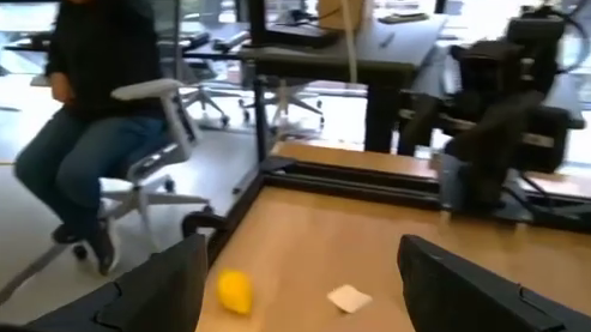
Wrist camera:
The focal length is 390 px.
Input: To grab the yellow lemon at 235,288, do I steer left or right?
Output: It's left for the yellow lemon at 235,288.
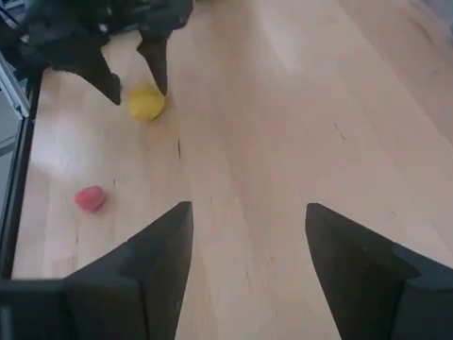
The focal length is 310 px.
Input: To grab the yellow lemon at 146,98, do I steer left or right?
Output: It's left for the yellow lemon at 146,98.
